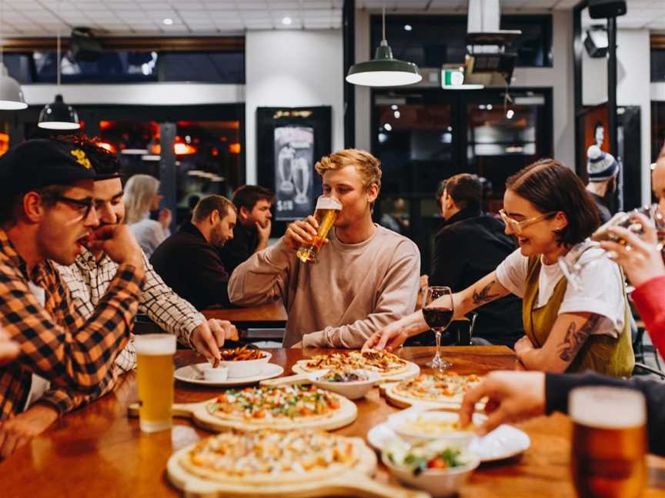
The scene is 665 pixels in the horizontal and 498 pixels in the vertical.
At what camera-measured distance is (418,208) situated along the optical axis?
26.5 ft

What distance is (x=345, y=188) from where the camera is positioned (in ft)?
9.71

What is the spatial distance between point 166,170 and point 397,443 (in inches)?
314

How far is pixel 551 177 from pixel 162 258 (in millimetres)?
2949

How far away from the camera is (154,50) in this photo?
337 inches

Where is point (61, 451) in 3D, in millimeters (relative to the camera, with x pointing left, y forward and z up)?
(563, 1401, -420)

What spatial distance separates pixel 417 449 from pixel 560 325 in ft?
3.53

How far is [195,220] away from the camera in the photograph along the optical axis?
4941mm

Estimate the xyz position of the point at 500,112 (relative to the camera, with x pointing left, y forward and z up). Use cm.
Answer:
(-202, 811, 164)

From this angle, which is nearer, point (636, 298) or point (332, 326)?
point (636, 298)

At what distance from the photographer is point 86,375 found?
60.8 inches

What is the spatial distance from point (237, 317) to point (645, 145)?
6.03m

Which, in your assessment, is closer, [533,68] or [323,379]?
[323,379]

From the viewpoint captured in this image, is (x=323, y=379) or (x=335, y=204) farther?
(x=335, y=204)

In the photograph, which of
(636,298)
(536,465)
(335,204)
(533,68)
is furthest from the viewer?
(533,68)

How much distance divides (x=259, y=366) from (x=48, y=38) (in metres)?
7.83

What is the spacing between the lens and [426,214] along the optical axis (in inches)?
318

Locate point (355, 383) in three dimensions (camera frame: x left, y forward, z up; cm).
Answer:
(-6, 173, -35)

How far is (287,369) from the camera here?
7.03 ft

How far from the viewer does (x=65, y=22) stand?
795cm

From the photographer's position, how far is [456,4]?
304 inches

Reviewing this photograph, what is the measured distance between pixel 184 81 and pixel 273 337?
4903mm

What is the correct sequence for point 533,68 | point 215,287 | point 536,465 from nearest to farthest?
point 536,465 < point 215,287 < point 533,68
